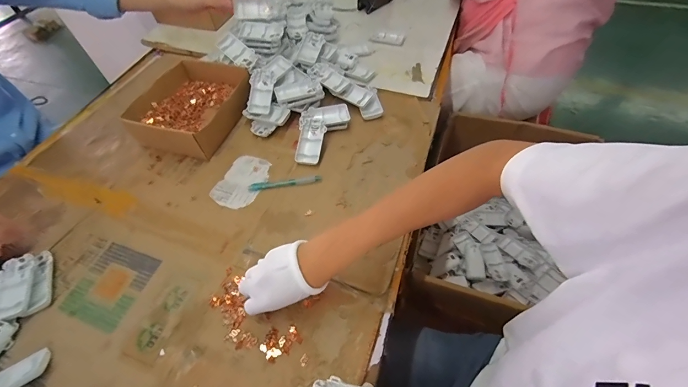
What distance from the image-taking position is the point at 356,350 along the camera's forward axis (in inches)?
16.49

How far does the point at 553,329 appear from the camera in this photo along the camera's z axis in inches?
12.03

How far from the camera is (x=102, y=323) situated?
0.443 meters

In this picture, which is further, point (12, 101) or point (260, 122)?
point (12, 101)

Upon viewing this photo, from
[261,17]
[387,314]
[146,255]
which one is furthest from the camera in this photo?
[261,17]

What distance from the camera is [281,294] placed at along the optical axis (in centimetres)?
38.0

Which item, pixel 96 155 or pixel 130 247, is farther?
pixel 96 155

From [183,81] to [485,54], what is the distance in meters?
0.711

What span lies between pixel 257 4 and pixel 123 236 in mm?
550

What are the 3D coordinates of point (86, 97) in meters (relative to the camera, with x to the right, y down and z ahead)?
(-1.588, -0.591, 1.974)

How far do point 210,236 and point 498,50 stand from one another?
0.754 m

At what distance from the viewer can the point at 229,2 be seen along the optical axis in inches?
26.81

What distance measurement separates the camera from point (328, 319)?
1.459 ft

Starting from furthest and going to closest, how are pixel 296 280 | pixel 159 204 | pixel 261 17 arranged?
pixel 261 17 > pixel 159 204 > pixel 296 280

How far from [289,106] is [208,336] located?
0.433 m

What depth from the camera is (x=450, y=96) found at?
830mm

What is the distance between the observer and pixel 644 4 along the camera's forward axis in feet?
5.808

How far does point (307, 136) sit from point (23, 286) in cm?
48.6

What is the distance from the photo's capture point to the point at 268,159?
2.016 ft

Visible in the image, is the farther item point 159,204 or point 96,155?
point 96,155

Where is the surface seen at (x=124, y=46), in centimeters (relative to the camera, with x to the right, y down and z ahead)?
(-73.8, -49.7, 107.7)

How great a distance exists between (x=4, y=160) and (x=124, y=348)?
621mm

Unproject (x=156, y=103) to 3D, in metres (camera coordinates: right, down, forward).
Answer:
(-0.385, -0.184, 0.656)
